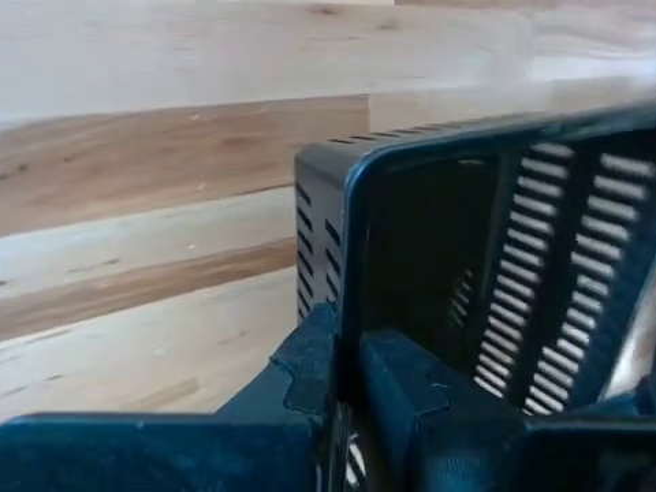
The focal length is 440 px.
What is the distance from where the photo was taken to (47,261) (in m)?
0.181

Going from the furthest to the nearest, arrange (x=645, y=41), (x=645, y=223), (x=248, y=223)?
(x=645, y=41) > (x=248, y=223) > (x=645, y=223)

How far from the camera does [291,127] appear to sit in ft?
0.735

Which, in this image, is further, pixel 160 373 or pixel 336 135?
pixel 336 135

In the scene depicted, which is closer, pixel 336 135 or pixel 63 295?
pixel 63 295

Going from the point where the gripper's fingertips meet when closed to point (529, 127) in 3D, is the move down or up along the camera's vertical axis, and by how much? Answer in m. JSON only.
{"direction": "up", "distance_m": 0.050}

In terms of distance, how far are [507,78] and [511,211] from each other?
0.138m

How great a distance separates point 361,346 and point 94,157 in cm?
15.2

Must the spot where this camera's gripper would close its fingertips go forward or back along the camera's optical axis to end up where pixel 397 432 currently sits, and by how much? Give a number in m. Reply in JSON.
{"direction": "back", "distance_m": 0.043}

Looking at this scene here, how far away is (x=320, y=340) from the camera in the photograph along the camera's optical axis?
0.083 metres

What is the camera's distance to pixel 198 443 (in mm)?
34

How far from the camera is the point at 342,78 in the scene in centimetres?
23.3

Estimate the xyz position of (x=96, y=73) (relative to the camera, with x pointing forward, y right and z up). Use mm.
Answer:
(174, -94, 70)

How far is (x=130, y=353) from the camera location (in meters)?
0.208

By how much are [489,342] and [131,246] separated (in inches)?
6.94

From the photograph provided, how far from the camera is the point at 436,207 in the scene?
0.191m

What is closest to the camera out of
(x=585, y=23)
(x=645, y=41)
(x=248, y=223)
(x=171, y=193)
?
(x=171, y=193)

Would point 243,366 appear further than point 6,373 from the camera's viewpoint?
Yes

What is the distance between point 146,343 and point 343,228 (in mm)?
158

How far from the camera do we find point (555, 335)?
0.199 metres

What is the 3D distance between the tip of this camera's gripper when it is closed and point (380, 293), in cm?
8.2

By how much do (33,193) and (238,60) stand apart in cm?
10.5

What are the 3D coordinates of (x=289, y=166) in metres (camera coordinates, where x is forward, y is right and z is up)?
(0.228, -0.020, 0.041)

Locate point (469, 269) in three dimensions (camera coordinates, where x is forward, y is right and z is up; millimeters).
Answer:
(210, 66, -11)

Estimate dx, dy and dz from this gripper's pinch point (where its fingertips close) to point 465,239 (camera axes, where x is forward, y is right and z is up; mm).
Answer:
(94, 57, 23)

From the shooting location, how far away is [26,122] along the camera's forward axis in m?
0.166

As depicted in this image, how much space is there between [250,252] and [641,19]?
1.196ft
